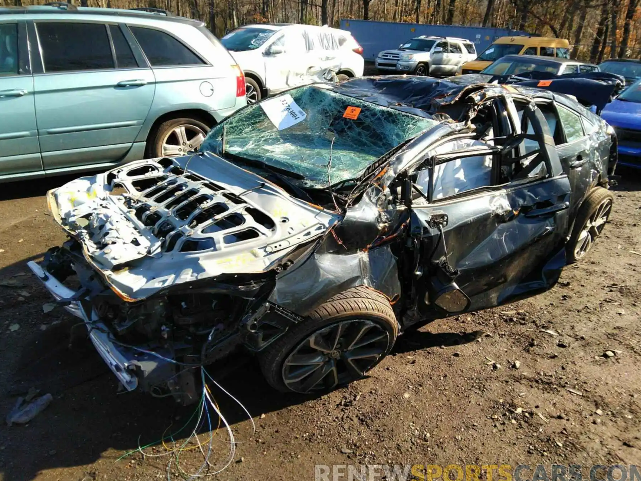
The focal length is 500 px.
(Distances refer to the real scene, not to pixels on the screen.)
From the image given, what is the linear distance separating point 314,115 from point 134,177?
1.41m

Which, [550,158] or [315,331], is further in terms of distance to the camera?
[550,158]

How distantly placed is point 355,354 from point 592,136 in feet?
10.8

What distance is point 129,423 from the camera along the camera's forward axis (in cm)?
284

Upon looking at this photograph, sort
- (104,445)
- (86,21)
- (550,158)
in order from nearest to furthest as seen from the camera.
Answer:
1. (104,445)
2. (550,158)
3. (86,21)

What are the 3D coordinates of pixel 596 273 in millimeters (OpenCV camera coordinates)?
(2699, 320, 4820)

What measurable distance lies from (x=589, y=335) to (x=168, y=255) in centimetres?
324

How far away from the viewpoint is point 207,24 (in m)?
28.1

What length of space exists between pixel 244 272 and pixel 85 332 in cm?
157

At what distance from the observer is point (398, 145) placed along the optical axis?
10.7 feet

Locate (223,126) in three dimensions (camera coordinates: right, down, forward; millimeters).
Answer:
(-809, -950, 4168)

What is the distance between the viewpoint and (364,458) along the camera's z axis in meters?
2.69

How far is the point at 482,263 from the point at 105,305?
2.46m

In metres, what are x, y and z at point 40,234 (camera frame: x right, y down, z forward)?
(-2.82, -0.06, 5.03)

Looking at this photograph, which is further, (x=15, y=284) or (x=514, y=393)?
(x=15, y=284)

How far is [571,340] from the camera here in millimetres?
3805

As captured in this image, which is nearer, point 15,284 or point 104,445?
point 104,445

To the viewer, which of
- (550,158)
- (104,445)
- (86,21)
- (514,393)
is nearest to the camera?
(104,445)

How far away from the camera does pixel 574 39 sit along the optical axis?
29964 millimetres

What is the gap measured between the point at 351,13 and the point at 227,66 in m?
30.9

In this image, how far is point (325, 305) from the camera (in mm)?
2774

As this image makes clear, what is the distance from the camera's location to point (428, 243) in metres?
3.12

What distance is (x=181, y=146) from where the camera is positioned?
6.20 m
